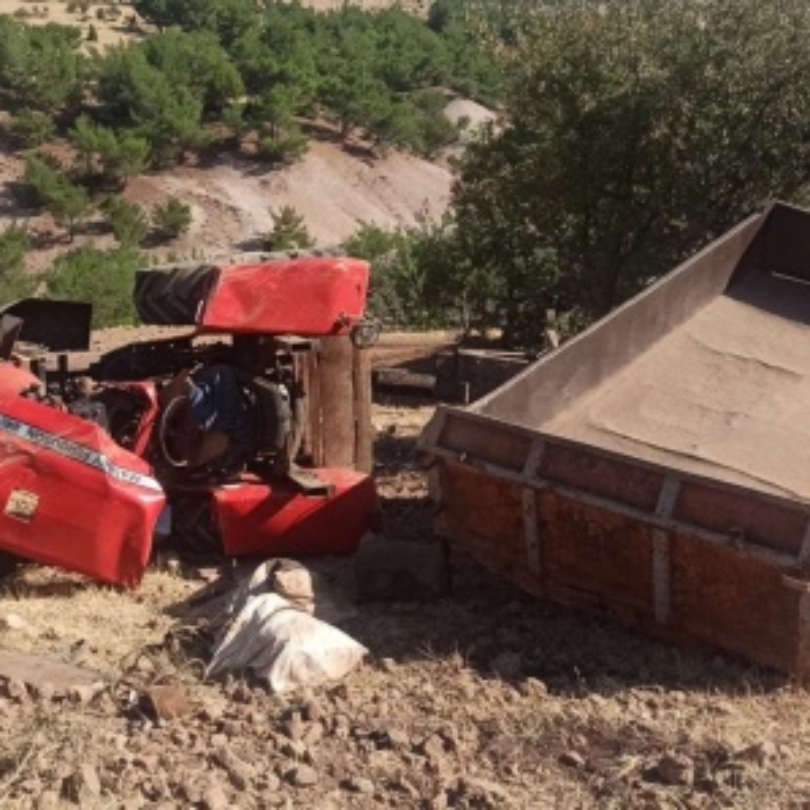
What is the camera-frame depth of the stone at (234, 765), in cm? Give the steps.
Edge pixels: (214, 749), (253, 784)
True size across the line of sight ≈ 18.7 cm
Size in the image = √((253 − 214)² + (784 − 749)²) = 52 px
Focal length ≈ 1510 px
Depth = focal length × true size ÷ size in the image = 1510 × 18.7 ÷ 52 = 543.0 cm
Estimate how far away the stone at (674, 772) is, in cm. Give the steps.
Edge pixels: (653, 769), (694, 769)
True size across the line of sight ≈ 14.5 cm
Size in the image = 694 − 653 = 41 px
Depth = focal length × true size ÷ size in the image = 1510 × 14.5 ÷ 41 = 534.0 cm
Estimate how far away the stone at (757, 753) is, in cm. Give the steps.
Edge pixels: (741, 759), (775, 743)
True size across the line of sight ≈ 13.1 cm
Size in the image = √((775 − 741)² + (759 − 743)²) = 38 px
Depth = focal length × true size ÷ size in the image = 1510 × 13.1 ÷ 38 = 520.6 cm
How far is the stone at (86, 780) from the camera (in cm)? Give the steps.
Edge pixels: (86, 763), (89, 802)
True size across the line of sight ≈ 13.7 cm
Size in the image = √((89 − 86)² + (802 − 763)²) = 39 px
Depth = focal length × true size ÷ size in the image = 1510 × 13.7 ÷ 39 = 530.4 cm
